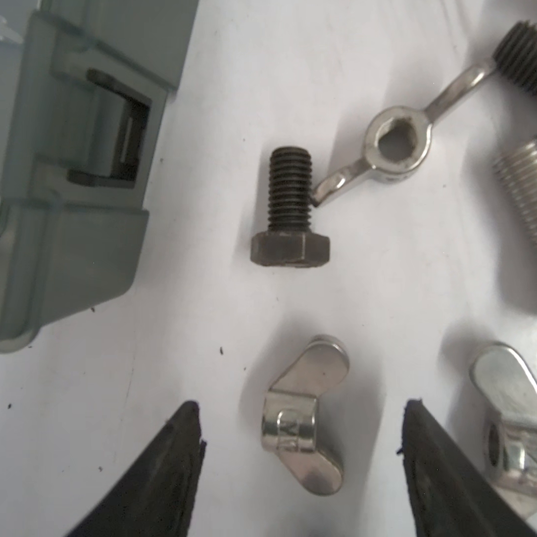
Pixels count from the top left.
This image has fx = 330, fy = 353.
If the image were rotated a full 360 degrees, which side would the box at [78, 251] be on, right or left?
Answer: left
With columns numbered from the right edge, is the column shift that would bring the box at [78, 251] to the centre positive or negative?
Answer: negative
